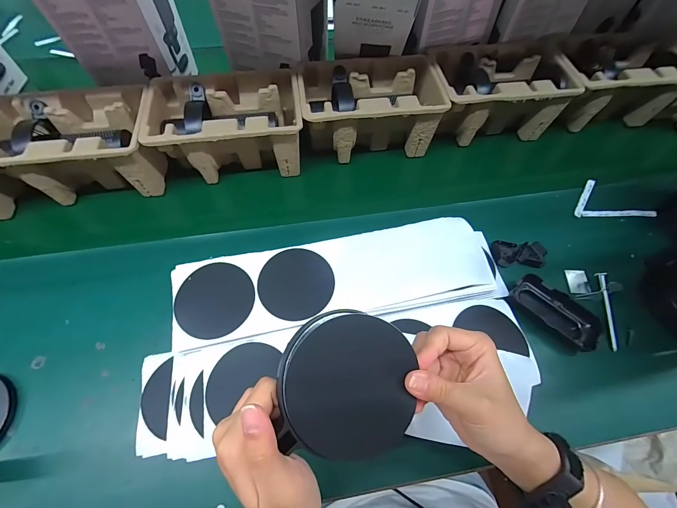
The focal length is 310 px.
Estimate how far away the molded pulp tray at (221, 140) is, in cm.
50.5
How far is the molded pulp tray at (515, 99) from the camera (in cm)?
56.0
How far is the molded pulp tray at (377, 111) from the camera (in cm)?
53.4
